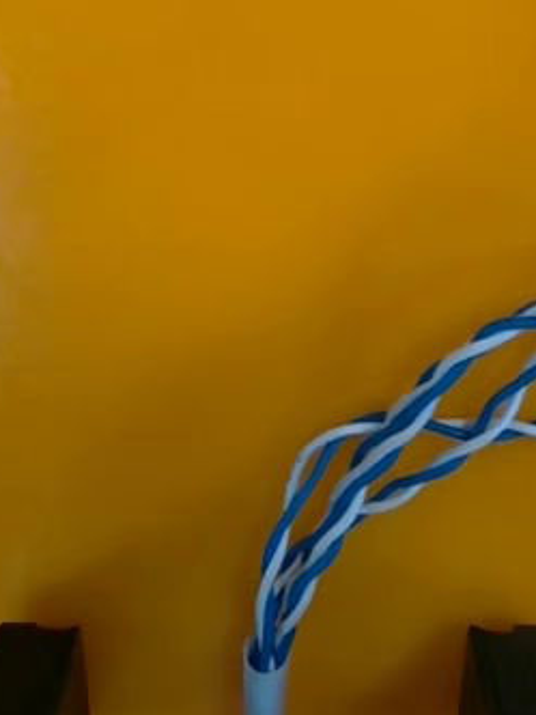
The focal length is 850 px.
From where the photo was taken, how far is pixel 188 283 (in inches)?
3.52

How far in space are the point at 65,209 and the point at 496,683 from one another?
67 mm

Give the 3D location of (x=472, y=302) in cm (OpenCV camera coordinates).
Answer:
(2.2, -0.6, 9.0)

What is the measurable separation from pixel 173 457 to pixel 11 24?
49mm

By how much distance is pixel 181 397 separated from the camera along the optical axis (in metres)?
0.10

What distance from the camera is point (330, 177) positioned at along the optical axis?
85 mm

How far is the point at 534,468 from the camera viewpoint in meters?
0.10

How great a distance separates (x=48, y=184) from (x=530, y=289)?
0.05 meters

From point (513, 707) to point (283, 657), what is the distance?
0.03m

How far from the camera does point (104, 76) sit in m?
0.08

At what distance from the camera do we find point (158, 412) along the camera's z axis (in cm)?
9.6

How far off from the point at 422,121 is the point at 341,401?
1.25 inches

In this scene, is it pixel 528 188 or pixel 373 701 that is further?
pixel 373 701

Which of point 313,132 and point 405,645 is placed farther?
point 405,645

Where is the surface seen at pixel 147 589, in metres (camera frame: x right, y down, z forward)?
(-0.014, 0.027, 0.105)

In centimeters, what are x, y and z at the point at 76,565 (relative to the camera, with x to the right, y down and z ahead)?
(-2.2, 2.4, 10.4)

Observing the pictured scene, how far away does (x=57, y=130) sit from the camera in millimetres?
83

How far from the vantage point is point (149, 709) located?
113 mm

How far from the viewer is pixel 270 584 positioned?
0.10 m
